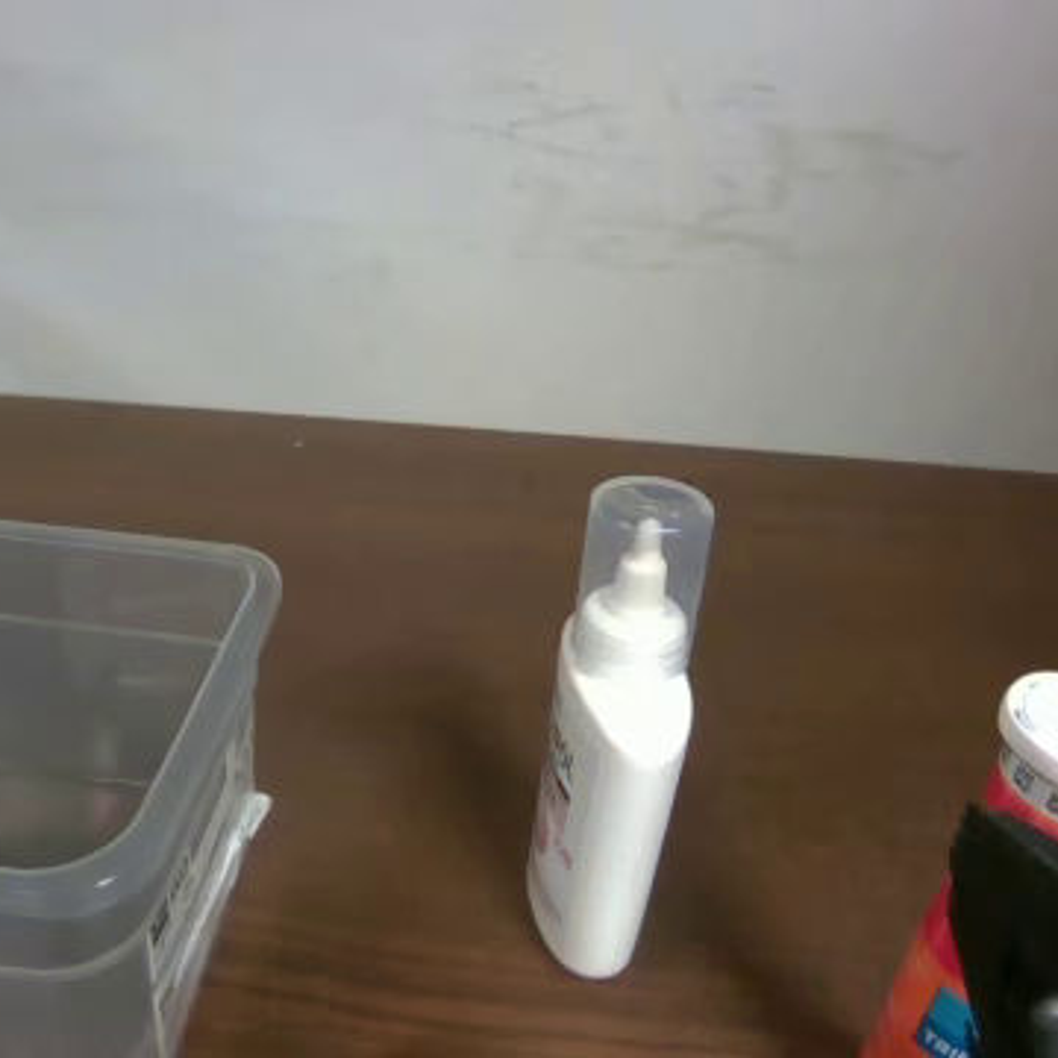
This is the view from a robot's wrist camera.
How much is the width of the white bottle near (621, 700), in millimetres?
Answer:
about 35 mm
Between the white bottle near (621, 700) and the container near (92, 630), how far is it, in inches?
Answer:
about 6.6 in
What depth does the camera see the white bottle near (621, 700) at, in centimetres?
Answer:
about 23.6 cm
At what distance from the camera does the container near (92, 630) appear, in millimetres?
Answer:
about 303 mm
